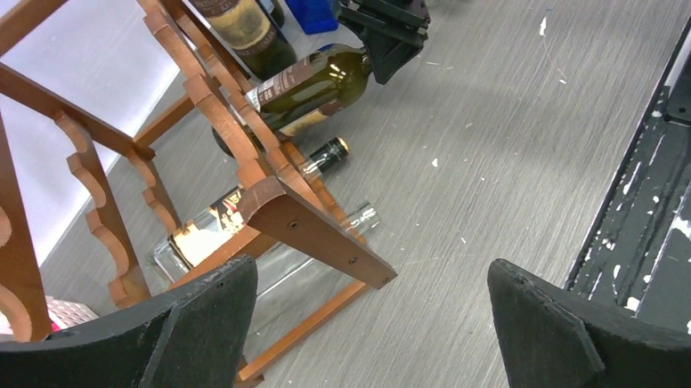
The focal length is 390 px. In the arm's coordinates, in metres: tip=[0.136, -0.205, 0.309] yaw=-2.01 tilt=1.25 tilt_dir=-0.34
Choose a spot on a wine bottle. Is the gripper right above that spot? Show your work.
Wine bottle: at (318, 86)
Spot straight below the gripper: (454, 325)
Error right in the picture ≈ -0.124 m
Error up in the picture ≈ 0.260 m
Picture right, in the arm's axes = (cos(yaw), sin(yaw)) = (cos(-2.01), sin(-2.01)) = (-0.425, -0.905)
Picture up, in the arm's axes = (-sin(yaw), cos(yaw)) = (0.905, -0.425)
Move = error right × picture right + error up × picture up = -0.124 × (-0.425, -0.905) + 0.260 × (0.905, -0.425) = (0.288, 0.002) m
New position = tip + move = (0.136, -0.205) + (0.288, 0.002) = (0.424, -0.203) m
Length of the move = √(0.288² + 0.002²) = 0.288 m
Lined up (within 0.02 m)? 0.288 ≥ 0.02, so no
